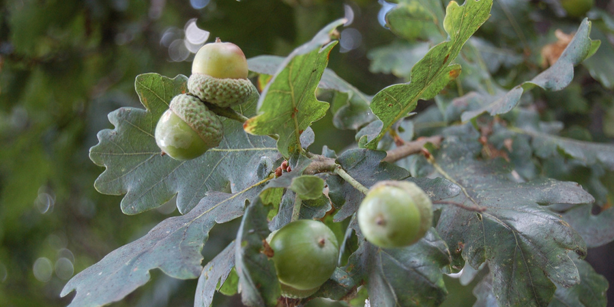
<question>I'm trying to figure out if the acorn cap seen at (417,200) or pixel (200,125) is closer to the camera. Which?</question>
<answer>The acorn cap seen at (417,200) sits closer.</answer>
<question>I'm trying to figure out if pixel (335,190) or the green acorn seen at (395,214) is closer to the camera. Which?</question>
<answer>The green acorn seen at (395,214) sits closer.</answer>
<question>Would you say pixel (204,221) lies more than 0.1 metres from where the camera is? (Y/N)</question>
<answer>Y</answer>
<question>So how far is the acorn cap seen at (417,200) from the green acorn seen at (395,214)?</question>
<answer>I get 0.8 centimetres.</answer>
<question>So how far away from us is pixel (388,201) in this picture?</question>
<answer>It's roughly 12.7 centimetres from the lens.</answer>
